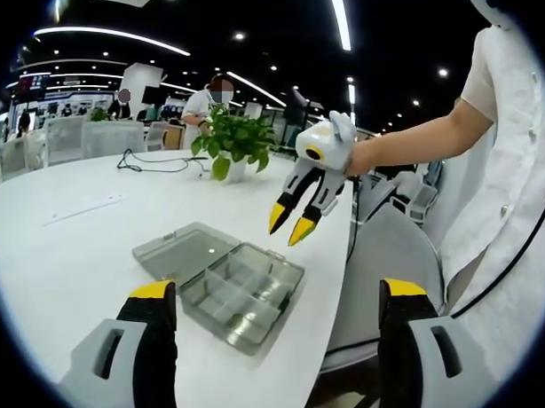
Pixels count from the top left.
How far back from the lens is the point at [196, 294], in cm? About 22.0 cm
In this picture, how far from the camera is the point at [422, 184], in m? About 1.689 m
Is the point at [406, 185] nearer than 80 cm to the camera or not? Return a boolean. False
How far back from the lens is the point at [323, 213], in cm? About 26.3 cm
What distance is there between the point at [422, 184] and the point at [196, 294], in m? About 2.426 m
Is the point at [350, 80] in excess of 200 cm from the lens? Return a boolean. True
